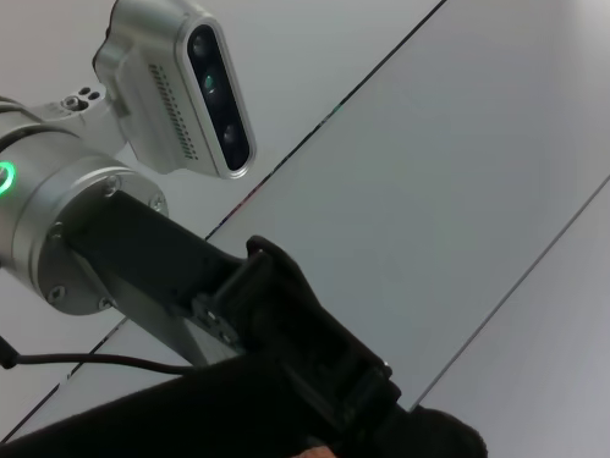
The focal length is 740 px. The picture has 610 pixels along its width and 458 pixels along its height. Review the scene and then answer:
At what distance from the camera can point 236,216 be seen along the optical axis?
37.30 inches

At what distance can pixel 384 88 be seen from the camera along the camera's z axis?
3.191 feet

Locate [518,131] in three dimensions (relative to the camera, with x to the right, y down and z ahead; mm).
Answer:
(244, -112, 846)

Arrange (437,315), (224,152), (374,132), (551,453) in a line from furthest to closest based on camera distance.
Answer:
(374,132) → (437,315) → (551,453) → (224,152)

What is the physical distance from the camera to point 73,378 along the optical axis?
35.84 inches

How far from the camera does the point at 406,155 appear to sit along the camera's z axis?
0.89 m

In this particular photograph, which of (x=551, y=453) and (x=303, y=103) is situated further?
(x=303, y=103)

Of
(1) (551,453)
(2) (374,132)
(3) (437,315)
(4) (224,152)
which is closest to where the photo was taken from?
(4) (224,152)

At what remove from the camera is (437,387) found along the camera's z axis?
0.69 metres

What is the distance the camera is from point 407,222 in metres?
0.83

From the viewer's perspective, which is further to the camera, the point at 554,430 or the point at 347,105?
the point at 347,105

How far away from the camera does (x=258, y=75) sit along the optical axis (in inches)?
36.25

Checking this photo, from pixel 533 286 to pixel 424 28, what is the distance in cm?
43.9

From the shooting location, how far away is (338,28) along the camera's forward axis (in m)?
0.96

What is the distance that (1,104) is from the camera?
27.9cm

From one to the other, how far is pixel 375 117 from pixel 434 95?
0.256 ft

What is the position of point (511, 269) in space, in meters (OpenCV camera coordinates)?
(0.207, 0.040, 0.744)

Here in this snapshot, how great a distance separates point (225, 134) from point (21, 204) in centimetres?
8.7

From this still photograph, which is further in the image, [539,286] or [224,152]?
[539,286]

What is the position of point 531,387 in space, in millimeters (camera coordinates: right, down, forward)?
(199, 140, 657)

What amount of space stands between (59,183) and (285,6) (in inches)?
28.19

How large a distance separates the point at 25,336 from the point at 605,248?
635 mm

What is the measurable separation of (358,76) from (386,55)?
51 millimetres
